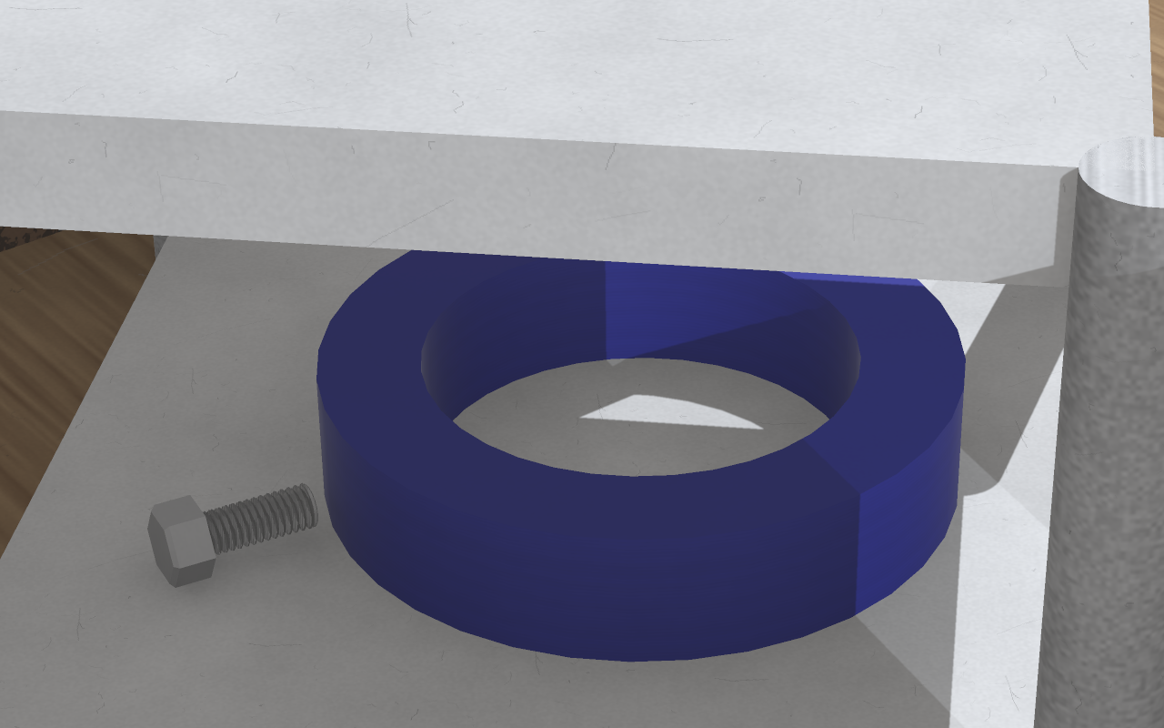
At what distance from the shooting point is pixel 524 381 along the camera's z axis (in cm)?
57.0

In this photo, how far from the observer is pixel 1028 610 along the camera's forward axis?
1.666 ft

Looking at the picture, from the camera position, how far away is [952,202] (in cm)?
32.7

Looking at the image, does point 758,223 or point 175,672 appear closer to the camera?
point 758,223

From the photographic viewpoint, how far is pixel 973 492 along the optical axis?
0.537 meters

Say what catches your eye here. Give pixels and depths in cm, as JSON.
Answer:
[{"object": "bolt", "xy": [222, 530], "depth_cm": 51.6}]

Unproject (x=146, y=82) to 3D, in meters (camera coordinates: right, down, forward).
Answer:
(-0.048, -0.031, 0.343)

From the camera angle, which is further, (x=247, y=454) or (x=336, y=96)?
(x=247, y=454)

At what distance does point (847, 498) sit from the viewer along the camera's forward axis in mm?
494

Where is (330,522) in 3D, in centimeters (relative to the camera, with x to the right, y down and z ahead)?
(-4.3, 2.7, 53.2)

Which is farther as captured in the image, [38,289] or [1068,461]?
[38,289]

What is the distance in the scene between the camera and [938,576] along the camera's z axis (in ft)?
1.693

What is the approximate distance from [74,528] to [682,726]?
0.387 ft

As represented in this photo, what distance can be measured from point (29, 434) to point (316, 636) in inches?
4.16

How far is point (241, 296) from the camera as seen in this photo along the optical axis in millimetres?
599

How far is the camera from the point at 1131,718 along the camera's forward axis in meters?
0.350

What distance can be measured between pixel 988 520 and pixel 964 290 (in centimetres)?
7.9

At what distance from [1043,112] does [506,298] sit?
236 millimetres
